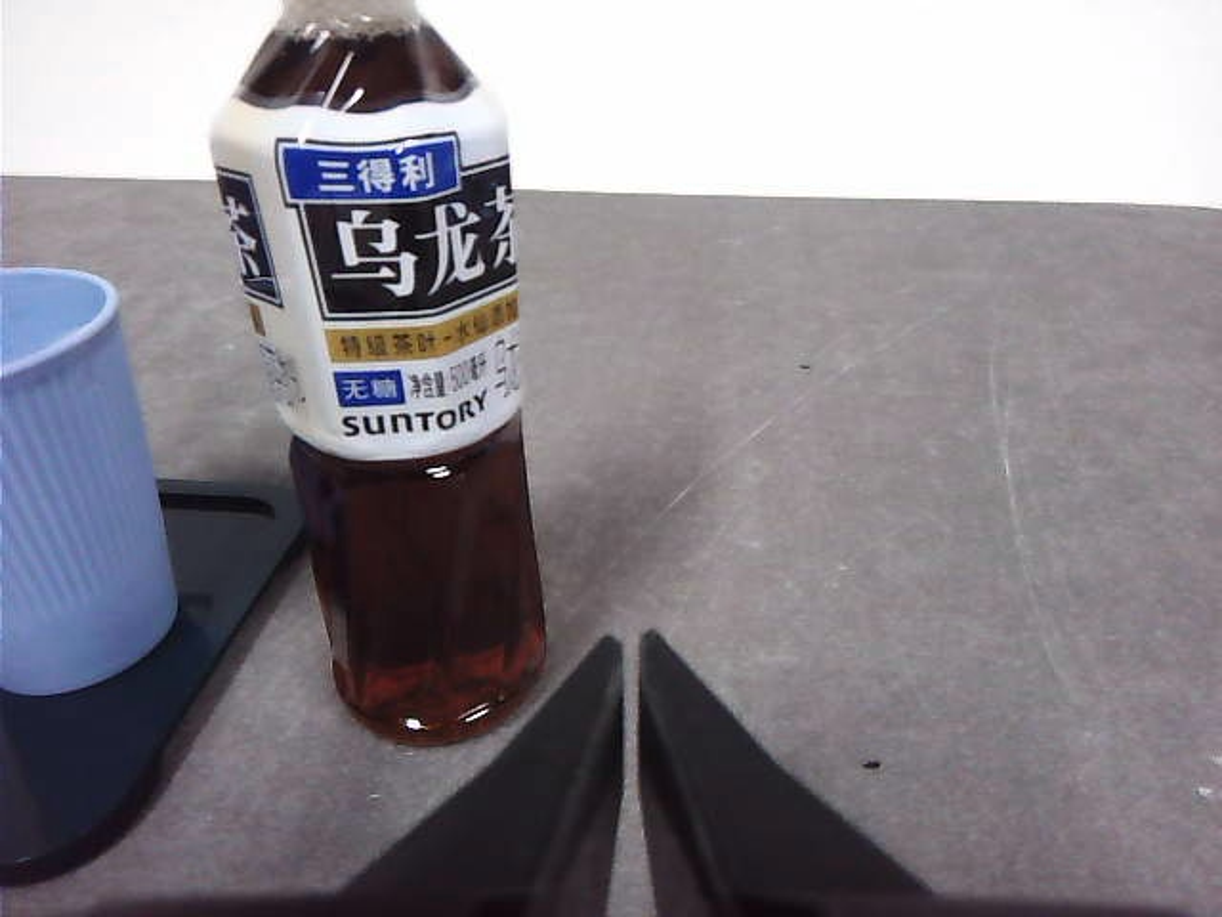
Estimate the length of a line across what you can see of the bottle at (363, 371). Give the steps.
Physical size ≈ 5.6 cm
Endpoints: (271, 388), (517, 345)
Apparent size = √((517 - 271)² + (388 - 345)²) = 250 px
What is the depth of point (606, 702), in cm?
10.0
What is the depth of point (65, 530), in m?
0.23
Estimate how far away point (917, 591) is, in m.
0.30
